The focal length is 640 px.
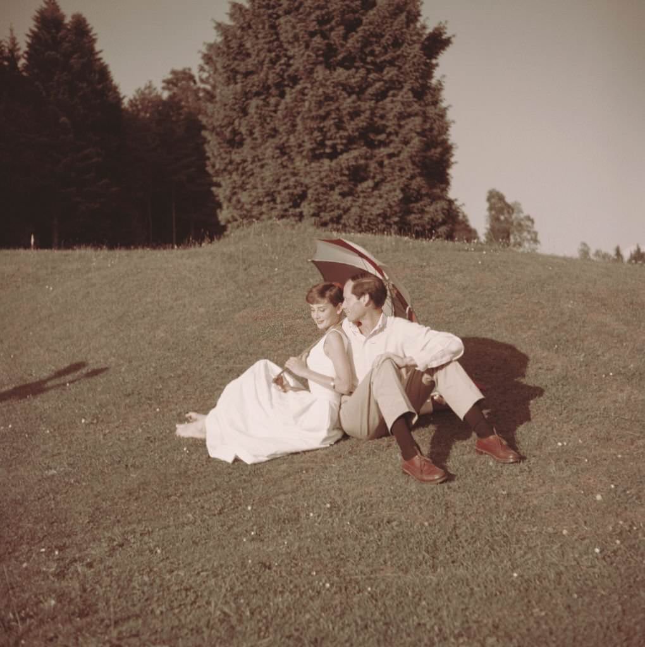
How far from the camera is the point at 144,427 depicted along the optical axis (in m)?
8.62

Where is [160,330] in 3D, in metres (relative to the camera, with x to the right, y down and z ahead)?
(-3.24, 0.15, 12.74)

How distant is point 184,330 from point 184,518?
7309mm

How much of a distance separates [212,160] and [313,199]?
672cm

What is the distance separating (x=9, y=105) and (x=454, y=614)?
3885 centimetres

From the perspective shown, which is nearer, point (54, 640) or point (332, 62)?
point (54, 640)

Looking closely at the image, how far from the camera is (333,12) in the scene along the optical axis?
71.6 feet

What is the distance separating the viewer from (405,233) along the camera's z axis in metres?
22.8

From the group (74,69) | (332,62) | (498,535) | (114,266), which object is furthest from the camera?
(74,69)

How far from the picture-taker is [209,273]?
1530cm

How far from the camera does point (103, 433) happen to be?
8.48 meters

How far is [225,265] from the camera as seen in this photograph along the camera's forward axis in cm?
1567

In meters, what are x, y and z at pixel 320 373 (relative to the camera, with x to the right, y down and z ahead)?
(-0.02, 0.56, 7.07)

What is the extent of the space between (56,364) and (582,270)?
11376 mm

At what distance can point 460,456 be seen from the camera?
644 centimetres

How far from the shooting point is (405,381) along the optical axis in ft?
21.1

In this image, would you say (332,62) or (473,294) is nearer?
(473,294)

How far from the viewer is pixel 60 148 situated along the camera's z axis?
34.8 m

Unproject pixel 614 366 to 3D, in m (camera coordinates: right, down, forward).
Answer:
(4.33, 0.63, 9.45)

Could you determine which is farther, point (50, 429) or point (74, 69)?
point (74, 69)

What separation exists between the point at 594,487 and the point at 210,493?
3.56 metres

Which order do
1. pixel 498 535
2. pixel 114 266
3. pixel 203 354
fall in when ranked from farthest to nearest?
pixel 114 266 > pixel 203 354 > pixel 498 535

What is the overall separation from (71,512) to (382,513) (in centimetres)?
286
